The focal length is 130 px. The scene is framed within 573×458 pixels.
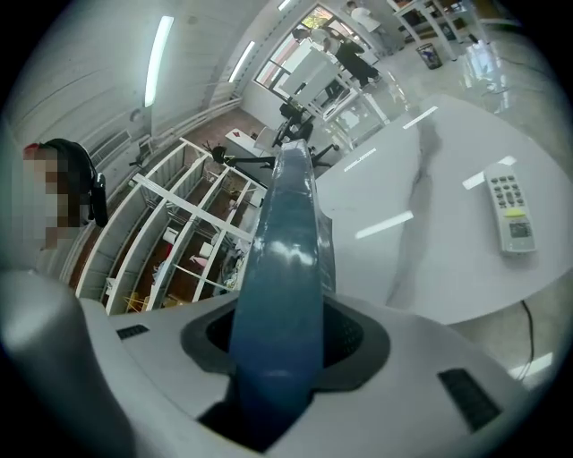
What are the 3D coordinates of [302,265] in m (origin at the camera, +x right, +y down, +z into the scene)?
(0.008, 0.022, 0.073)

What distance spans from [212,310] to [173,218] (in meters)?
2.263

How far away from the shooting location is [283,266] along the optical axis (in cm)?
7.3

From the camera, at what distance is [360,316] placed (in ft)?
0.213

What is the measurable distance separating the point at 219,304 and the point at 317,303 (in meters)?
0.055

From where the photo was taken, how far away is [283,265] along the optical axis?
0.241 ft

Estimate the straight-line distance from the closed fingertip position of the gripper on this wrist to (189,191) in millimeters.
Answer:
2317

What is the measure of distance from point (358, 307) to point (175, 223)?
7.590 ft

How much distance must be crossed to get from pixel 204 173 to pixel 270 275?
240.1 centimetres

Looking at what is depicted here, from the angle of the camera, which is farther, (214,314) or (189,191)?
(189,191)

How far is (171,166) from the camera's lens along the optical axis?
5.122 ft

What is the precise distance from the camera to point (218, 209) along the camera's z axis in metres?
1.908

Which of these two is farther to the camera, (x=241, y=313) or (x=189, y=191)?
(x=189, y=191)

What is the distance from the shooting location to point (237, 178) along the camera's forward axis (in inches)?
81.11

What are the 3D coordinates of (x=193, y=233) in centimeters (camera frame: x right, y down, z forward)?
(-133.7, 10.0, 171.0)

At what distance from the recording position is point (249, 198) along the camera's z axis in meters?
2.129

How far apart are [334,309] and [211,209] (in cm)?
215.4

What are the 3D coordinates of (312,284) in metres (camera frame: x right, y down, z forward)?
(0.014, 0.031, 0.069)

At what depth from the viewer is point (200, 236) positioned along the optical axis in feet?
5.734

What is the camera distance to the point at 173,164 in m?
1.565

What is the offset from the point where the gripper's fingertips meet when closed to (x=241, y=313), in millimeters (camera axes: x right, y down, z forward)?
(-18, -5, -42)

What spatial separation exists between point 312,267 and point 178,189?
2.196 metres

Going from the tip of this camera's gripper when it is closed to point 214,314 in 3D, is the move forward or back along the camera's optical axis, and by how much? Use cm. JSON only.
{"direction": "back", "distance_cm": 4.4}
